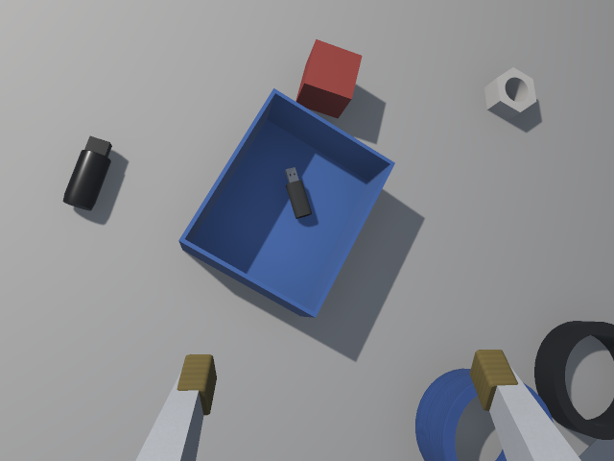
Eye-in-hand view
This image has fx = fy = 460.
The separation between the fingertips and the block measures 0.273 meters.
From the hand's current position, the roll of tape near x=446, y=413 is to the right.
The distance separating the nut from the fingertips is 0.392 meters.
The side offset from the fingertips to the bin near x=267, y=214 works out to 0.042 meters to the left.
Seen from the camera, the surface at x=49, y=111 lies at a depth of 0.358 meters.
